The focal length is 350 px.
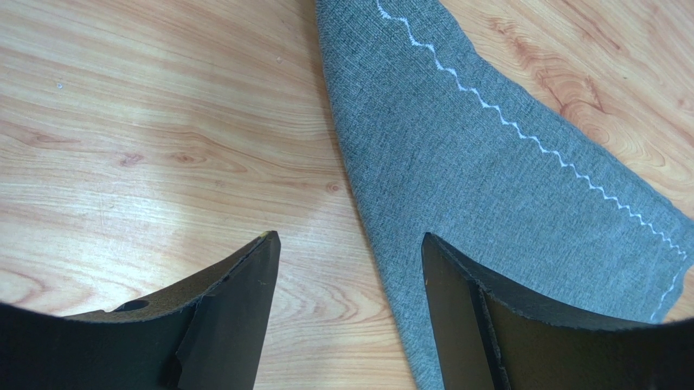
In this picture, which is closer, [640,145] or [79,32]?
[79,32]

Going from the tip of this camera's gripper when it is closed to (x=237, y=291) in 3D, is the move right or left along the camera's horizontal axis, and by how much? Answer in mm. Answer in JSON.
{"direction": "left", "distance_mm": 30}

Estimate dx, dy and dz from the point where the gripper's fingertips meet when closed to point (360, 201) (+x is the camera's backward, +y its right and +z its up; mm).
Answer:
(-46, 5, 17)

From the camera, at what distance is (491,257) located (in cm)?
25.2

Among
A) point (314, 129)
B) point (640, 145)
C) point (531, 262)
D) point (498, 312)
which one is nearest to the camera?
point (498, 312)

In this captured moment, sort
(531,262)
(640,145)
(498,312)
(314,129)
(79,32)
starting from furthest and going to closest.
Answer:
(640,145) > (531,262) > (314,129) > (79,32) > (498,312)

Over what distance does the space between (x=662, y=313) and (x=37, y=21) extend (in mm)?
533

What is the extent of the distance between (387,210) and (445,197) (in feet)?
0.144

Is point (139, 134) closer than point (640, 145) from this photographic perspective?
Yes

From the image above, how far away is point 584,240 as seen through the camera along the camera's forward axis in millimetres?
289

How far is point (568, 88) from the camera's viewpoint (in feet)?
0.803

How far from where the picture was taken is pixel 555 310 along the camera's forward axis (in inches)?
2.86

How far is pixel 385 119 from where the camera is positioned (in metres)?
0.185

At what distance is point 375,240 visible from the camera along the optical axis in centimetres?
20.6

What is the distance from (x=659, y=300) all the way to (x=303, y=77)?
1.378ft

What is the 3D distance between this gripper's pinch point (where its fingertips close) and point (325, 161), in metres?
0.057

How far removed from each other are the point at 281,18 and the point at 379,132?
72 millimetres

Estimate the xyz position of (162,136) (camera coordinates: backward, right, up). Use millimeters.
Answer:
(-156, -84, 27)

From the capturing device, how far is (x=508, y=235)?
0.833 feet

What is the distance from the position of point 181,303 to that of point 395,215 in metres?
0.147

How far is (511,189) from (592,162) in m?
0.079

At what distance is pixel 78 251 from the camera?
0.504 ft

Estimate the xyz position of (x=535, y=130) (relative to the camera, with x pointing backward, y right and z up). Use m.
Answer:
(-0.235, 0.123, 0.046)

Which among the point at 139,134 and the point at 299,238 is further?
the point at 299,238

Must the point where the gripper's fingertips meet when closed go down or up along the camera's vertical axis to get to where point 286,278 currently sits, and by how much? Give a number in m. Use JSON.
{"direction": "down", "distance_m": 0.026}

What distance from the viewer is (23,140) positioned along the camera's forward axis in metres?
0.137

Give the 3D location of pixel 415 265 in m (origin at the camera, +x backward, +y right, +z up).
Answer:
(-0.225, 0.040, -0.043)
